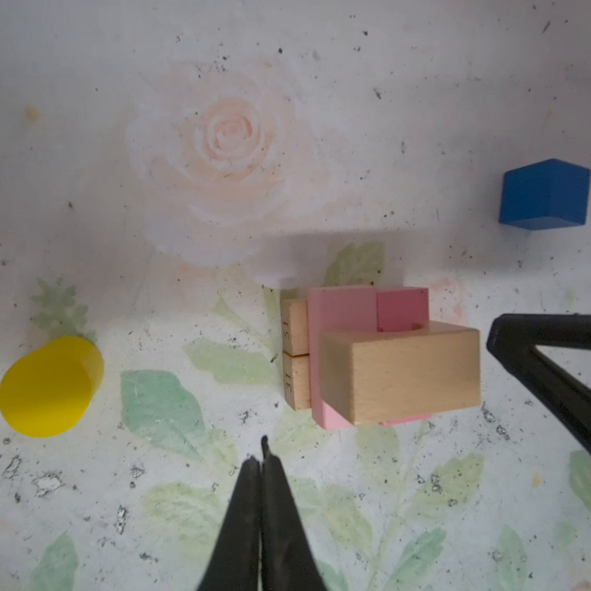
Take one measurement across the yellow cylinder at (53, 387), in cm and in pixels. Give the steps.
Physical size ≈ 2.9 cm
Endpoints: (32, 352), (75, 424)
Size in pixels = √((75 - 32)² + (424 - 352)²) = 84 px
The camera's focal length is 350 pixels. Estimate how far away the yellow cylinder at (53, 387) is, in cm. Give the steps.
Distance = focal length · physical size / size in pixels = 350 · 2.9 / 84 = 12.1 cm
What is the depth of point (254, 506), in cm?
7.5
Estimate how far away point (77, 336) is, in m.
0.16
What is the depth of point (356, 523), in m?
0.20
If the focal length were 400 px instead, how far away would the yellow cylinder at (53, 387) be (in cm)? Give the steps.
Distance = focal length · physical size / size in pixels = 400 · 2.9 / 84 = 13.8 cm
